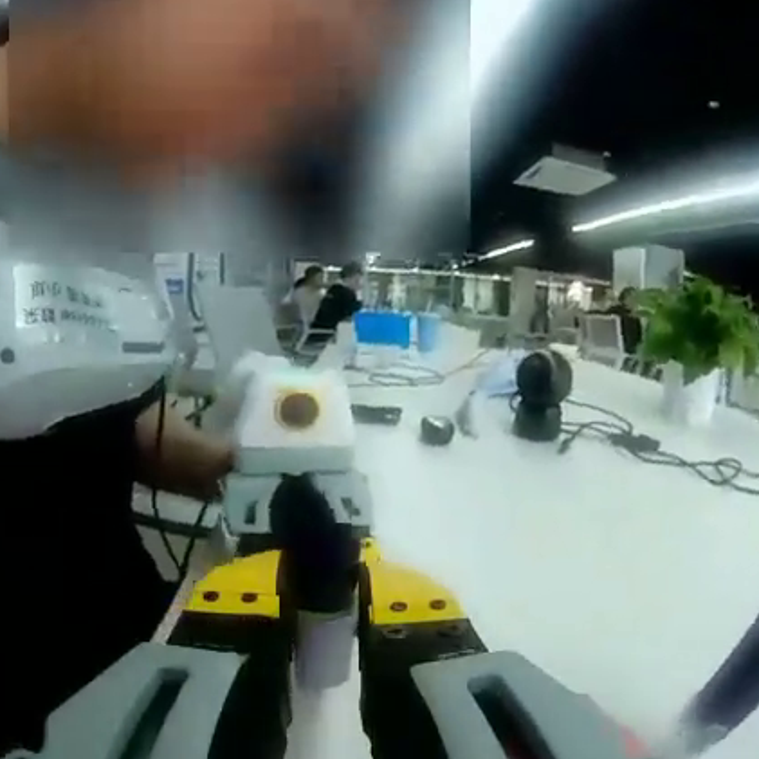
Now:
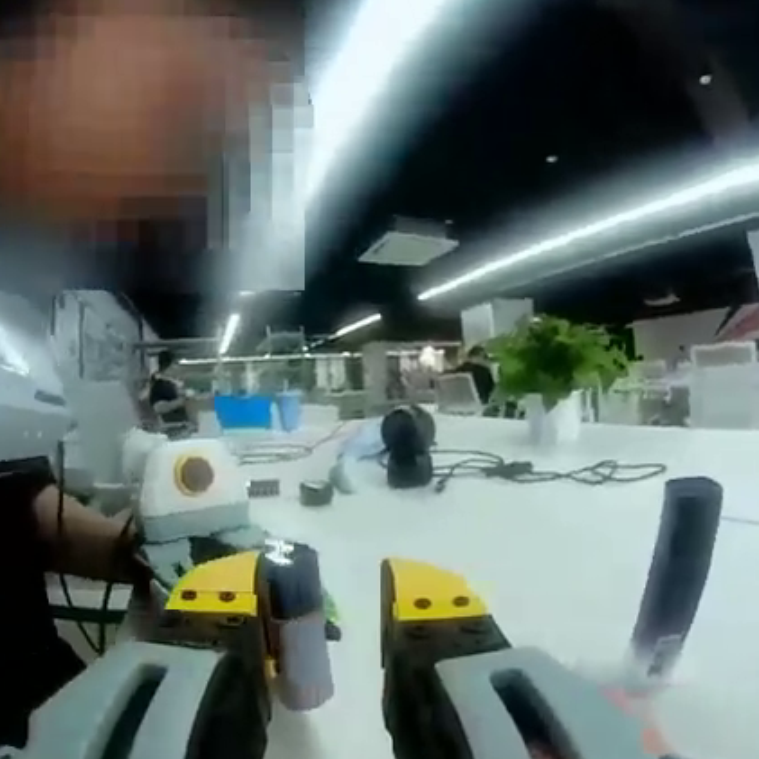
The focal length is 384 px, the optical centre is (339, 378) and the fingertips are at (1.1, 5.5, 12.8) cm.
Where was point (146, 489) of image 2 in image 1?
[244, 419]
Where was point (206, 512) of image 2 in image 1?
[302, 451]
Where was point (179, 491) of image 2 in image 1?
[278, 425]
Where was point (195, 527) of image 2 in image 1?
[289, 464]
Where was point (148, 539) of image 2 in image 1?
[241, 471]
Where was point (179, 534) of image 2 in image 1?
[271, 469]
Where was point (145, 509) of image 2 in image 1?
[242, 438]
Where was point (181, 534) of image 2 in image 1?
[273, 469]
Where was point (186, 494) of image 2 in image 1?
[285, 430]
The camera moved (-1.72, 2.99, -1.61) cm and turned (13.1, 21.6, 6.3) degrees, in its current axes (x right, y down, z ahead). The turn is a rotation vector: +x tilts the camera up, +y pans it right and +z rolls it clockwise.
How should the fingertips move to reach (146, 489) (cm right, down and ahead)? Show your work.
Same point in image 1: (244, 419)
Lens distortion: too large to triangulate
Depth by eye ≈ 21.3 cm
Right of the camera ≈ -12.1 cm
Down from the camera ≈ 7.0 cm
Offset = (right, down, depth) - fingertips = (-12.1, 7.0, 21.3) - (1.1, 5.5, 12.8) = (-13.2, 1.5, 8.5) cm
Between the fingers? no
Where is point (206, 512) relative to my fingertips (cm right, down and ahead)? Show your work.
Same point in image 1: (302, 451)
Lens distortion: too large to triangulate
Depth by eye ≈ 23.3 cm
Right of the camera ≈ -8.8 cm
Down from the camera ≈ 8.9 cm
Offset = (right, down, depth) - fingertips = (-8.8, 8.9, 23.3) - (1.1, 5.5, 12.8) = (-9.9, 3.4, 10.5) cm
Between the fingers? no
